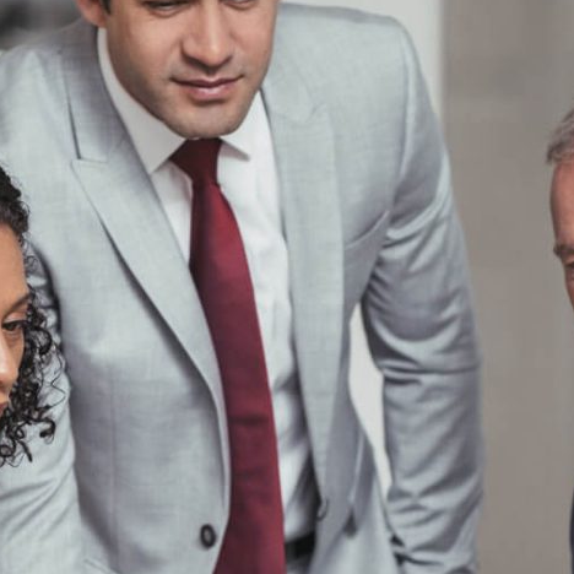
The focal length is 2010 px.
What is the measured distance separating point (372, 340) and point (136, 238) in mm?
483

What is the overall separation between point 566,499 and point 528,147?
2.08 feet

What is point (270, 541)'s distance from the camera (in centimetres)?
255

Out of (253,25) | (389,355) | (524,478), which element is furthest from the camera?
(524,478)

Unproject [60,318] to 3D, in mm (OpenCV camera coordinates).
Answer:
(-282, 39, 2507)

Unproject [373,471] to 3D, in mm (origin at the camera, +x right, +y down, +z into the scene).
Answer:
(120, 256, 2774)

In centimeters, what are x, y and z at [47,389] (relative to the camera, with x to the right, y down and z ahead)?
(-29, 13, 247)

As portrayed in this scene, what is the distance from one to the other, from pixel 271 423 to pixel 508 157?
126 centimetres

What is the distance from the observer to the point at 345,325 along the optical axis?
2633mm

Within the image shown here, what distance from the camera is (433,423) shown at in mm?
2809

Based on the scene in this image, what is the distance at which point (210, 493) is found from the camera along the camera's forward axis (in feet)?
8.29

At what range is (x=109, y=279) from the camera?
8.16ft

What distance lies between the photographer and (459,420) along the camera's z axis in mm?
2823

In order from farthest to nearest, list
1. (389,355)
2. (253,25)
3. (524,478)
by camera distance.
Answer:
(524,478) → (389,355) → (253,25)

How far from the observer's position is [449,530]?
9.16 feet

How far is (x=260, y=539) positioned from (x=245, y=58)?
2.01 ft

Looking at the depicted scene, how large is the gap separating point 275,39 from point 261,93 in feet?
0.25

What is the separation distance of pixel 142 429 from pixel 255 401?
5.8 inches

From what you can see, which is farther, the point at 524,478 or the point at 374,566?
the point at 524,478

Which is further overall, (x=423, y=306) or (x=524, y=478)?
(x=524, y=478)

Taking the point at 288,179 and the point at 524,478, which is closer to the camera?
the point at 288,179

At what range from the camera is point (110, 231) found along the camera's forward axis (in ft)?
8.14

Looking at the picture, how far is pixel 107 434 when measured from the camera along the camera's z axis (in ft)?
8.27
